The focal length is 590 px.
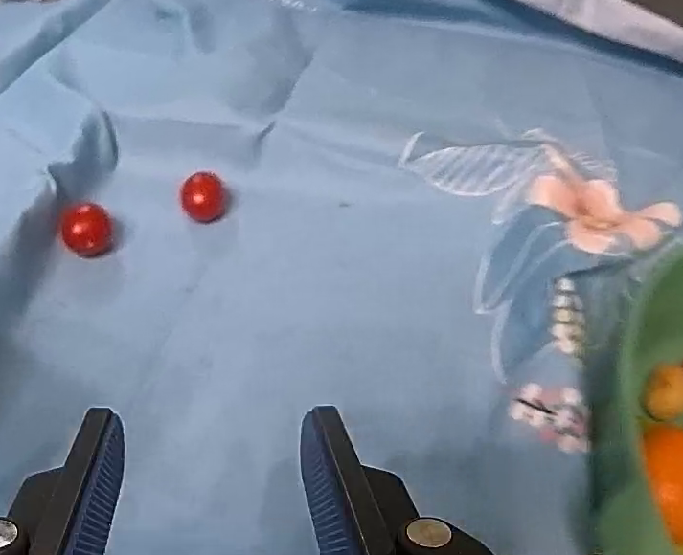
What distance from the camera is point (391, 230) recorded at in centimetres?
33.4

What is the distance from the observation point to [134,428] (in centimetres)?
23.5

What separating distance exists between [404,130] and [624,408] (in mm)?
224

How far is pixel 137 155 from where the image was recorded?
348 millimetres

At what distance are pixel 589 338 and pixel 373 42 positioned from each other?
347 mm

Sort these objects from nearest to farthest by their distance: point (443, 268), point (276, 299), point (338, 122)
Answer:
point (276, 299) < point (443, 268) < point (338, 122)

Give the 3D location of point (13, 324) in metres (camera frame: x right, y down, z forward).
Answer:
(-0.159, 0.024, 0.257)

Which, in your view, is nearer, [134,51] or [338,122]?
[338,122]

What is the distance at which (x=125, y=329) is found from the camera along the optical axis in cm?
27.0

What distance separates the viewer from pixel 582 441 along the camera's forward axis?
21.4 cm

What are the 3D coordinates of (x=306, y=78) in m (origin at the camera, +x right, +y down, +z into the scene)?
(-0.022, -0.146, 0.417)

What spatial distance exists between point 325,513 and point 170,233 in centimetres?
24.6

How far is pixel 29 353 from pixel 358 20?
17.16 inches

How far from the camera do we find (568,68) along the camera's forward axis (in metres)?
0.497

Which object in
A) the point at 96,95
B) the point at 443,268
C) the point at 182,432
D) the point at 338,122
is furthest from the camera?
the point at 96,95

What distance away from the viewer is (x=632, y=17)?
0.502m

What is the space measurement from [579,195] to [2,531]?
341mm

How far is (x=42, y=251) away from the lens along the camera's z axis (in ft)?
0.928

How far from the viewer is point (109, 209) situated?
0.323 meters

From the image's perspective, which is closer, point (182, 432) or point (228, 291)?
point (182, 432)

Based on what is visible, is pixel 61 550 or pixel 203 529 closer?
pixel 61 550

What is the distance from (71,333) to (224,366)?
78 mm

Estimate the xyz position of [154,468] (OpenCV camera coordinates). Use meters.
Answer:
(-0.074, 0.079, 0.223)
